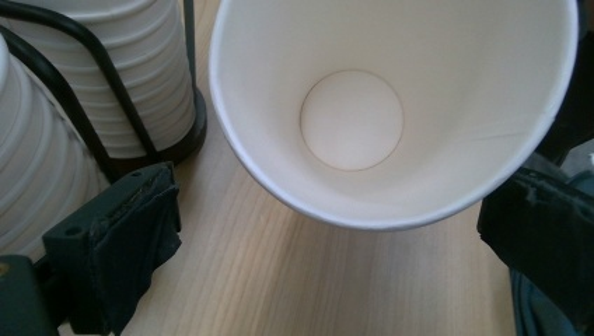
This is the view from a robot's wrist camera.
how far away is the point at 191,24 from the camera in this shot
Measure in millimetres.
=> 201 millimetres
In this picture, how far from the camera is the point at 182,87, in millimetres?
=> 203 millimetres
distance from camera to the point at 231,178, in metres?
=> 0.240 metres
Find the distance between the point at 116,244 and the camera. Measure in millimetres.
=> 64 millimetres
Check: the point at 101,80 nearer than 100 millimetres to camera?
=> nope
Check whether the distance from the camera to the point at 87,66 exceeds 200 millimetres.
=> nope
